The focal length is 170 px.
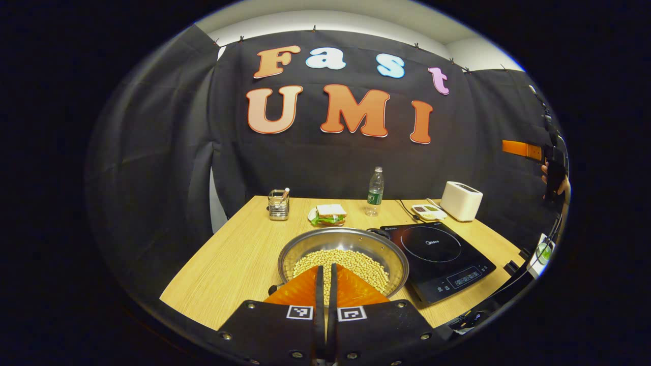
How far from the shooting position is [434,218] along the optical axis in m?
0.566

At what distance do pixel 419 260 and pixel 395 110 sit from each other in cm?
78.7

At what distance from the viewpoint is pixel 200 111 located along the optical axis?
596 millimetres

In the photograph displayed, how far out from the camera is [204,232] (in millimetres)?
690

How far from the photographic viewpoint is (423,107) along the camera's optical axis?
27.21 inches

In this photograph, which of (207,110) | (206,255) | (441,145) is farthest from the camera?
(441,145)

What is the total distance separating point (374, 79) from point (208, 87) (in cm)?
93.6

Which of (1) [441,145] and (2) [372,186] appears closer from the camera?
(2) [372,186]

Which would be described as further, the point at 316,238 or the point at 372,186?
the point at 372,186

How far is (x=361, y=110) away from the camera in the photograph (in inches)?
28.81

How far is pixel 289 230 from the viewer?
53.1 cm

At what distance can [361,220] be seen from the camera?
62.4cm

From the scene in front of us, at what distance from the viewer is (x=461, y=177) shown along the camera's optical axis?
32.49 inches

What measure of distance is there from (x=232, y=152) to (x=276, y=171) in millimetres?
305

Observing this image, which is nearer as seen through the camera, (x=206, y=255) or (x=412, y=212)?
(x=206, y=255)

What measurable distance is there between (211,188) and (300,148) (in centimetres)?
58.3

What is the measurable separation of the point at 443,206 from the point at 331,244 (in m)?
0.639

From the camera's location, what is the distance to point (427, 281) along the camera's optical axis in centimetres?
23.1

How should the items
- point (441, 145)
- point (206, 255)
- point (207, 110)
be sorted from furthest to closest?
point (441, 145), point (207, 110), point (206, 255)

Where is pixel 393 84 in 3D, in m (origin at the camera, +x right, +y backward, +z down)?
(0.363, -0.658, -0.613)

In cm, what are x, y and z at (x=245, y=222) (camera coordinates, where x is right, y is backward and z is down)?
(-29.5, -53.2, 15.6)

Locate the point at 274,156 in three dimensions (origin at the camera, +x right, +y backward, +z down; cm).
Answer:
(-27.7, -83.2, -17.6)

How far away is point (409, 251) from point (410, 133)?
711mm
